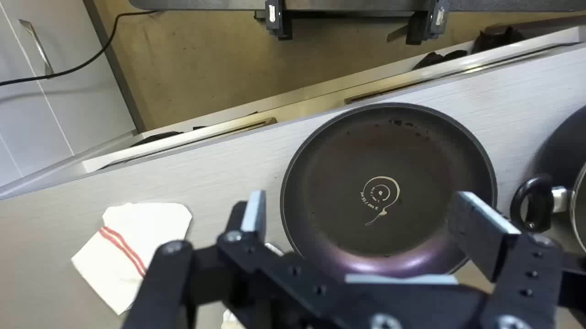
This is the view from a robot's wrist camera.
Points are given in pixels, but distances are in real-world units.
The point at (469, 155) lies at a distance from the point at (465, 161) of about 1.9cm.
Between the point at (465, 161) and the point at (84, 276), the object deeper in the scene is the point at (84, 276).
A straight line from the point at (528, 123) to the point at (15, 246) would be 93.8cm long.
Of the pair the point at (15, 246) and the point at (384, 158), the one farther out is the point at (15, 246).
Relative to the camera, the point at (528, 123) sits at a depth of 49.3cm.
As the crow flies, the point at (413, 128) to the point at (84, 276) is 66.0cm.
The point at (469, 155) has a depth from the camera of 47.9cm.
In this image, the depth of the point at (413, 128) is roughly 50.2cm.
